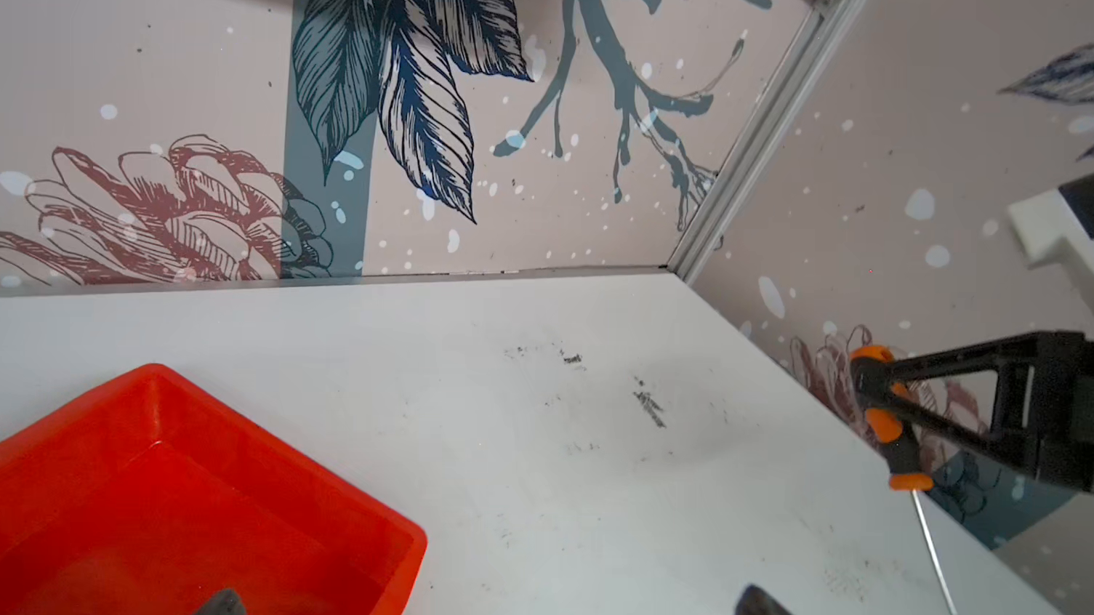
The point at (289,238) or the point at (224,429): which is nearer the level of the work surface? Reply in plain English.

It's the point at (289,238).

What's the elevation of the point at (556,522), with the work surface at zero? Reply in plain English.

It's 0.0 cm up.

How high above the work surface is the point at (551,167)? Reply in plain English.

Its height is 11.9 cm.

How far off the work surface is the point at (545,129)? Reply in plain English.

Its height is 16.0 cm.

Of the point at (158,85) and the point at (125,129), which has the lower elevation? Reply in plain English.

It's the point at (125,129).

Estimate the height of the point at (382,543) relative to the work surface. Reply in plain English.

Its height is 4.1 cm.

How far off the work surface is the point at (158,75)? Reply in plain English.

It's 14.9 cm up.

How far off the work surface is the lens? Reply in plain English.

The camera is at 29.8 cm.

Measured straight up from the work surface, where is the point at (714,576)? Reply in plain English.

Its height is 0.0 cm.

